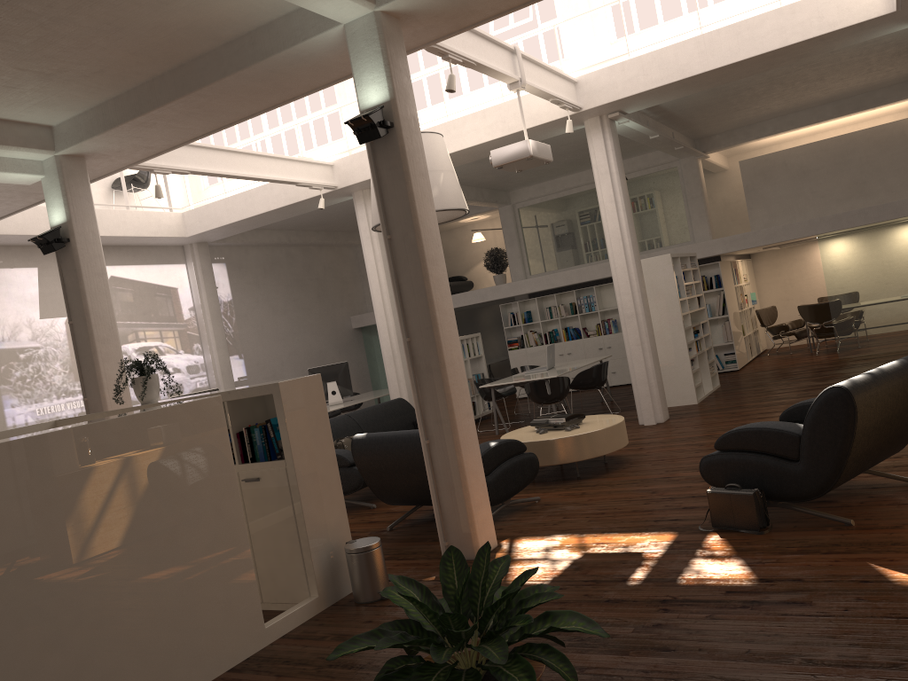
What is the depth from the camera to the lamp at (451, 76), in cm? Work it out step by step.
Opposite edges: (448, 60), (448, 93)
Physical size across the view ≈ 36.2 cm
Apparent size = 93 − 60 = 33 px
Focal length ≈ 790 px
Depth = focal length × physical size / apparent size = 790 × 36.2 / 33 = 866.6 cm
